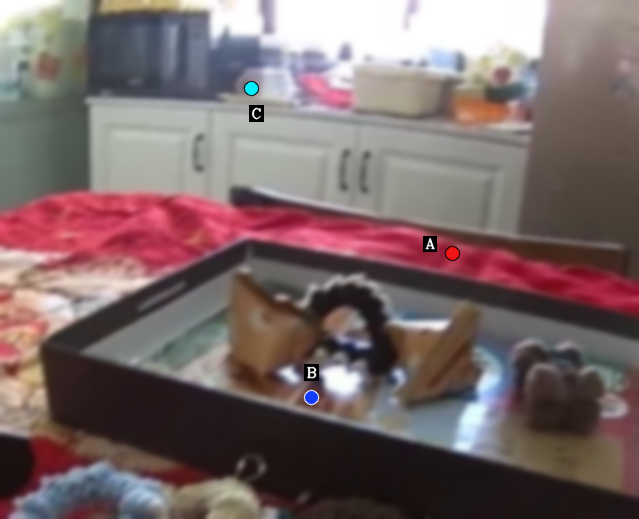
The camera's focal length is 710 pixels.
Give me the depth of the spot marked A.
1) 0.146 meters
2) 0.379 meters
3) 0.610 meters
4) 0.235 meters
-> 3
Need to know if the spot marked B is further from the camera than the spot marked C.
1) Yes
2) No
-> 2
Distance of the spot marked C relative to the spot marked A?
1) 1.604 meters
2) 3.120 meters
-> 1
